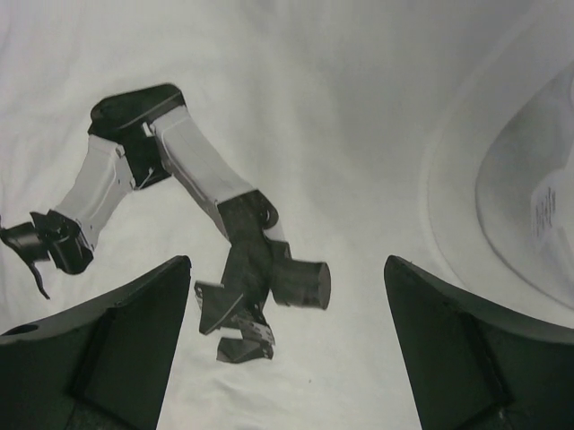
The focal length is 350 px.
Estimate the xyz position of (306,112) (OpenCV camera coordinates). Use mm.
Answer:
(8, -57, 187)

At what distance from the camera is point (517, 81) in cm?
15.1

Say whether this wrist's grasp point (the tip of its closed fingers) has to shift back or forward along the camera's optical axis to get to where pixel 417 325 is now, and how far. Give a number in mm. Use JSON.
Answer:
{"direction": "back", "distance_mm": 35}

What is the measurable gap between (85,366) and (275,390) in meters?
0.232

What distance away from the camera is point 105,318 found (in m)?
0.084

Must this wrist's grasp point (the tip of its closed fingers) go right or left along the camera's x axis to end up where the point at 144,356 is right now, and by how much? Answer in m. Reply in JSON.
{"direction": "left", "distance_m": 0.041}

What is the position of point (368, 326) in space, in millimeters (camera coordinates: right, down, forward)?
(50, 69, 225)

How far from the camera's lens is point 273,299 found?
0.792 ft

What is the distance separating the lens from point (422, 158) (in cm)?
17.6

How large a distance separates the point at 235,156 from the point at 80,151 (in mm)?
127

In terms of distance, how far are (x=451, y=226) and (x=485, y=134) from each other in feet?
0.159

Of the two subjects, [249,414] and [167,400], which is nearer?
[249,414]

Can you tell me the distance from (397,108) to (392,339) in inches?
5.56

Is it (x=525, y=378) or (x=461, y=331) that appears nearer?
(x=525, y=378)

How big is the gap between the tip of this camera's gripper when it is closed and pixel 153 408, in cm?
7.0

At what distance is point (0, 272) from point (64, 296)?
84mm

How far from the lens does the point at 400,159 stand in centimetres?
18.0

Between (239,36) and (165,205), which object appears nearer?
(239,36)

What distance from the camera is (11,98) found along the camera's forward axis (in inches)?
10.12

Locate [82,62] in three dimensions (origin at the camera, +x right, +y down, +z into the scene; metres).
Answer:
(-0.134, -0.101, 0.224)

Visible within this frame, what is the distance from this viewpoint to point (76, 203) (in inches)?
10.80

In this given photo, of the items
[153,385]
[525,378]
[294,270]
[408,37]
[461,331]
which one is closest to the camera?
[525,378]

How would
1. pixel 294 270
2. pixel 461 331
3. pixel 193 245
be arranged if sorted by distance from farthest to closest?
pixel 193 245
pixel 294 270
pixel 461 331

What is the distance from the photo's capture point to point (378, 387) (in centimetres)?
24.2

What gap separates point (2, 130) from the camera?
273mm

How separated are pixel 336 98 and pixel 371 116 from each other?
20mm

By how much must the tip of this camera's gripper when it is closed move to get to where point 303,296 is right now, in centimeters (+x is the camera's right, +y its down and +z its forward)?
(1.0, 3.1, 8.0)
